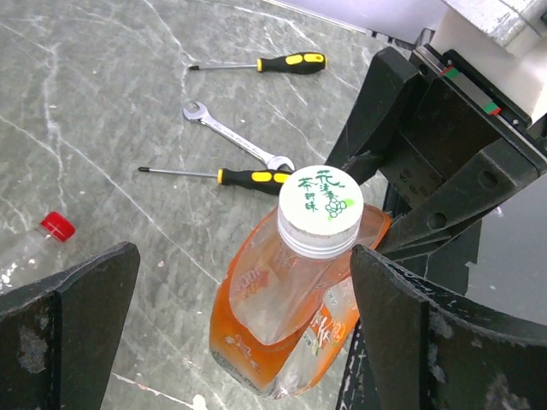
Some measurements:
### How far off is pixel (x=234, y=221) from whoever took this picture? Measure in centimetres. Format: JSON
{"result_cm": 43.8}

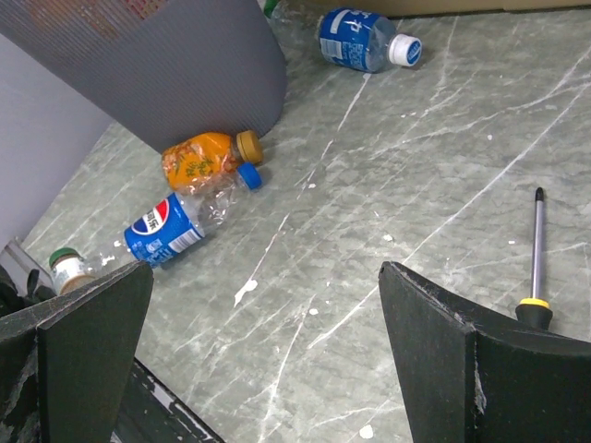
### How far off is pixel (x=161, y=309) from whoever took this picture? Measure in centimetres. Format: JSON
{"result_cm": 45.4}

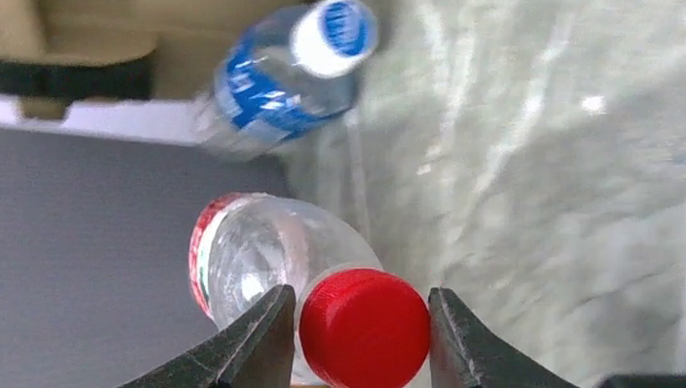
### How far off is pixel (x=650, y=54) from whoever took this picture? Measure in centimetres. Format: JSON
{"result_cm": 12.4}

